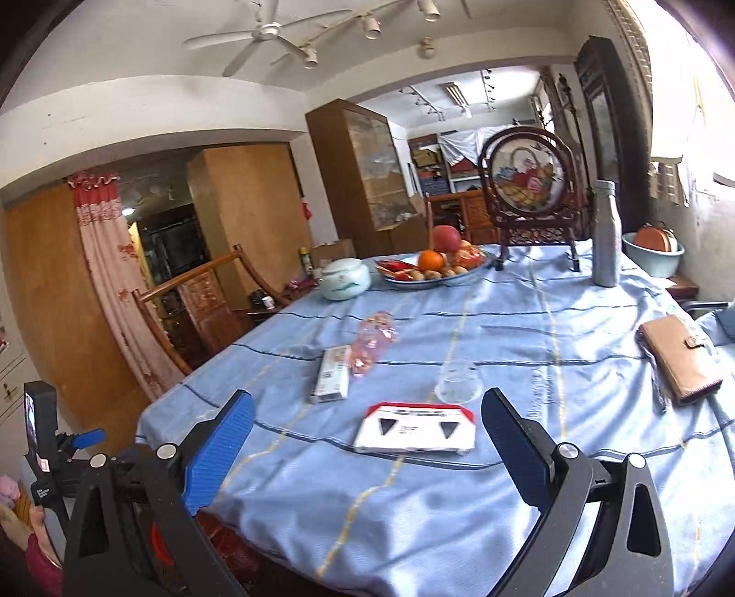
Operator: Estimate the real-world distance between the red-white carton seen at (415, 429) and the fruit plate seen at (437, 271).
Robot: 489 millimeters
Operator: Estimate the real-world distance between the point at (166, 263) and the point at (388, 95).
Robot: 3716 millimeters
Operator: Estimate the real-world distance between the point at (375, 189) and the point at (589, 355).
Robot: 2727 millimeters
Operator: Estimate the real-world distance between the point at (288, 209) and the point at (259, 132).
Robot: 835 millimeters
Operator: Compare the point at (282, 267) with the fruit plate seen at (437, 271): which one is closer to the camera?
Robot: The fruit plate seen at (437, 271)
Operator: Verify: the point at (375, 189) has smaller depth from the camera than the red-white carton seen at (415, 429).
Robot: No
